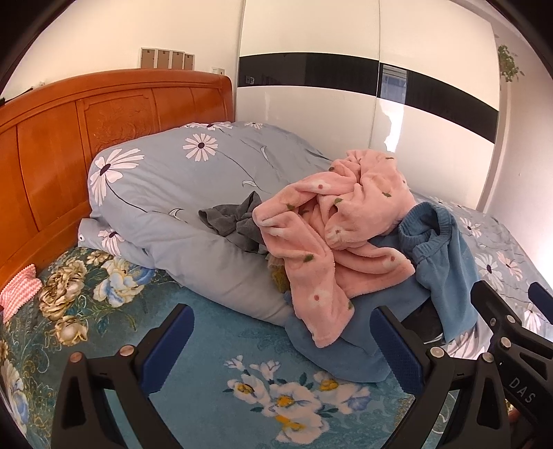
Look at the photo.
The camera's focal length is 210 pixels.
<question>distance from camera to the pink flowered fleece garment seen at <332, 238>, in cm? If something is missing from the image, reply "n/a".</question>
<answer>26.7 centimeters</answer>
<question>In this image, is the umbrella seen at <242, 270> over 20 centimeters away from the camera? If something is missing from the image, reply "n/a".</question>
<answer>n/a</answer>
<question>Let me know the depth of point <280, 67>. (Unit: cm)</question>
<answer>114.1 centimeters</answer>
